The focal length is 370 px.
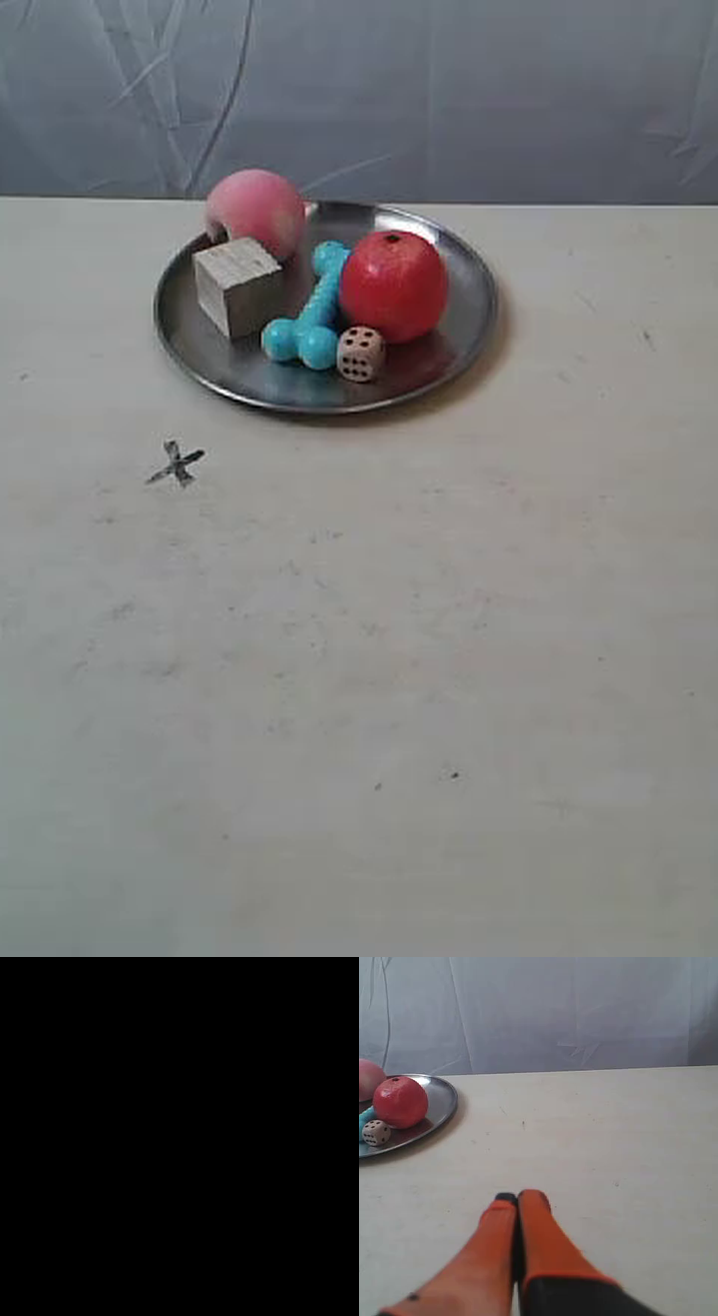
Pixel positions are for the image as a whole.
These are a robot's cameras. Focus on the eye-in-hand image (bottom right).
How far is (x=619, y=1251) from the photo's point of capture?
0.366m

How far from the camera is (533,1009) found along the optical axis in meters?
0.739

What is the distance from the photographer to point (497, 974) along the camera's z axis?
2.300 feet

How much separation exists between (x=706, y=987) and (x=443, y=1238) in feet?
2.086

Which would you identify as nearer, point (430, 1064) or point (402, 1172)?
point (402, 1172)

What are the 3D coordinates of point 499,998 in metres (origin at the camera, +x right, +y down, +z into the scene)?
(-0.077, -0.277, 0.729)

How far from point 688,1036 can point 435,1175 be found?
571 millimetres

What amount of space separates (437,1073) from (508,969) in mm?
296

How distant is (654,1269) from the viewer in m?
0.348

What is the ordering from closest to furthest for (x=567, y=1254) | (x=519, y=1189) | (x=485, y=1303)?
(x=485, y=1303) < (x=567, y=1254) < (x=519, y=1189)

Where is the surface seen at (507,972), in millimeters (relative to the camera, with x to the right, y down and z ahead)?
(-60, -315, 697)

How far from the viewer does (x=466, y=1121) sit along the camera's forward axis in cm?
57.4

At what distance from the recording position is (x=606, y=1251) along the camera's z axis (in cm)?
36.7

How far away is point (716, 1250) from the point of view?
361 millimetres

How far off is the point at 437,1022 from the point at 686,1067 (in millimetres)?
504

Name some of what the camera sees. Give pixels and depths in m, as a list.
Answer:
- plate (442,1107): 0.615 m

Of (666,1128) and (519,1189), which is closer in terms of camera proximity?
(519,1189)

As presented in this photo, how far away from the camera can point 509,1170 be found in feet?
1.548
